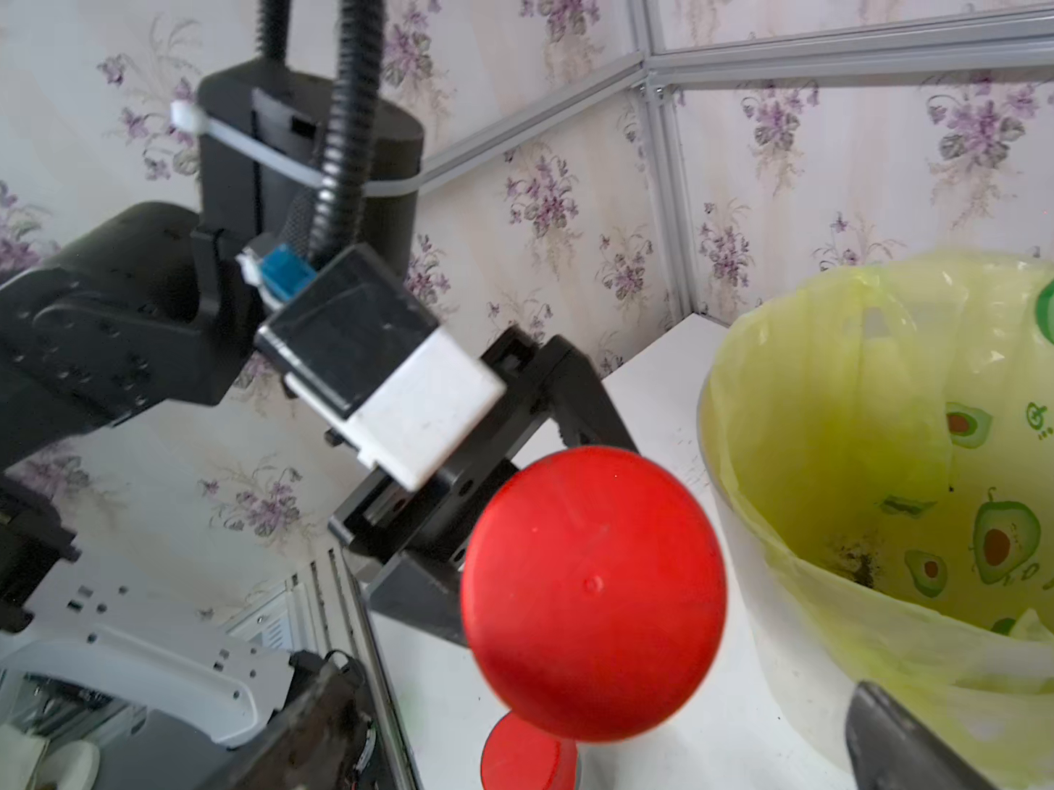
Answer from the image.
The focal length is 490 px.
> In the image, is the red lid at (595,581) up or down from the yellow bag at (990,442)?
down
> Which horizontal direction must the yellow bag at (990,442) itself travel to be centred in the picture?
left
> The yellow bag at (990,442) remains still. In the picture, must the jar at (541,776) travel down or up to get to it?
up
